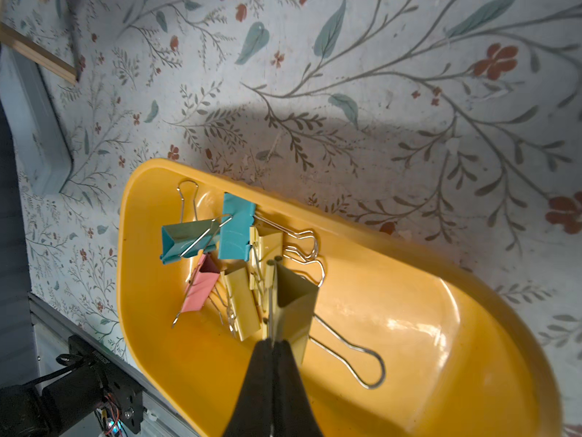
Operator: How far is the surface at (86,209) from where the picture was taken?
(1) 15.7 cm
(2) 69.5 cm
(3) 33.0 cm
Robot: 3
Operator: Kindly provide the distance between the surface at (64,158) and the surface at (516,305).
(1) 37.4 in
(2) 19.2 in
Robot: 2
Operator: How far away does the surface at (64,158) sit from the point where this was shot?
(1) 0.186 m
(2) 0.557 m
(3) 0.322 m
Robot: 3
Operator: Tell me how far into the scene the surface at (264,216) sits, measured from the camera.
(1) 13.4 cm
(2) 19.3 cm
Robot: 2
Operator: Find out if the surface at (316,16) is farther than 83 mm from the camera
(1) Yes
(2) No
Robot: 1
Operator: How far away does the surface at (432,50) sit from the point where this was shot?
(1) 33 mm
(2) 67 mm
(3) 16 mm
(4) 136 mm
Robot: 4
